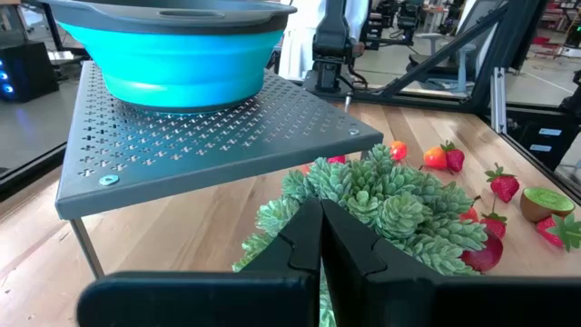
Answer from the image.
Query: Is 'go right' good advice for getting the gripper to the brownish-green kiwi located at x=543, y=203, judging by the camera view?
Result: yes
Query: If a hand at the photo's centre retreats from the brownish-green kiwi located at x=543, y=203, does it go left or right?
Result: left
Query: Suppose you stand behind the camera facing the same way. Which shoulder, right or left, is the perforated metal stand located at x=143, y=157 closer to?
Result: left
